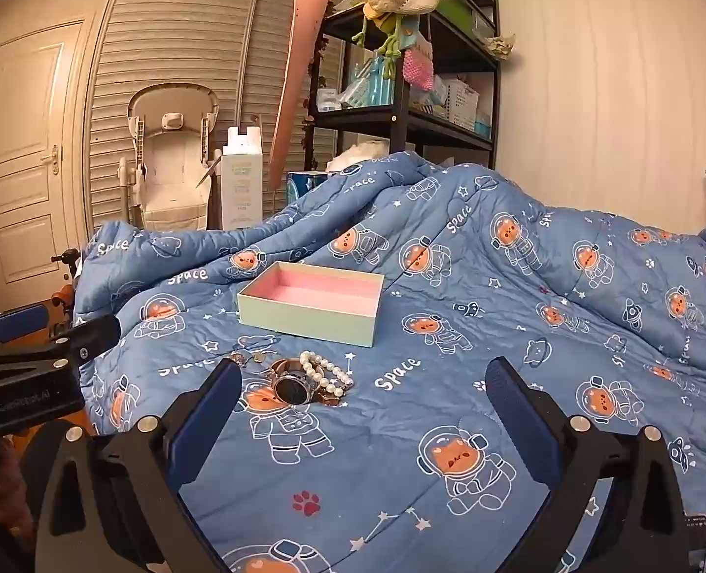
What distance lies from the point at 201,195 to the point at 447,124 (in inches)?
45.47

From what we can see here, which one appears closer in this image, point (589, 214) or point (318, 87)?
point (589, 214)

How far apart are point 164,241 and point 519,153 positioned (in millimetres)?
1507

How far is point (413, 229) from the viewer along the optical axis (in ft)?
1.893

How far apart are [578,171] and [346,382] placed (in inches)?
55.03

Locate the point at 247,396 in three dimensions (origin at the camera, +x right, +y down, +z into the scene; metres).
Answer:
(-0.112, 0.118, 0.294)

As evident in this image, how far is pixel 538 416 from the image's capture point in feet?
0.223

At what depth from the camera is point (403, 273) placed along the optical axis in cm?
58.1

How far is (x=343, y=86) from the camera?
1.878 meters

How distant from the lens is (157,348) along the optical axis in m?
0.332

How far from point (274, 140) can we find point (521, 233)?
0.779 meters

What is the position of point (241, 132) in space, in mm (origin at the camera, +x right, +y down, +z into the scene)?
(-314, -424, 727)

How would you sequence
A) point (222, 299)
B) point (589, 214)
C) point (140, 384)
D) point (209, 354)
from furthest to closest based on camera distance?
point (589, 214) > point (222, 299) > point (209, 354) > point (140, 384)

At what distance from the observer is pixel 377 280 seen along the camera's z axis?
1.732 feet

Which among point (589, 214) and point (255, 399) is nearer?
point (255, 399)

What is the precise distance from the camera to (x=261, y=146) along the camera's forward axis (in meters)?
0.740

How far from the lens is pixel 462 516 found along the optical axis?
7.10 inches

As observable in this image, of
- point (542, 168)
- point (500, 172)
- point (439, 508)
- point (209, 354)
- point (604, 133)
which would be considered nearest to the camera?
point (439, 508)

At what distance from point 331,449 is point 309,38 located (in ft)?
4.089

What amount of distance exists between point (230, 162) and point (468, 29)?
116.1cm

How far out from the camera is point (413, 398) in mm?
318

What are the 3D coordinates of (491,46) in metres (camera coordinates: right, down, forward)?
(0.658, -1.140, 0.990)
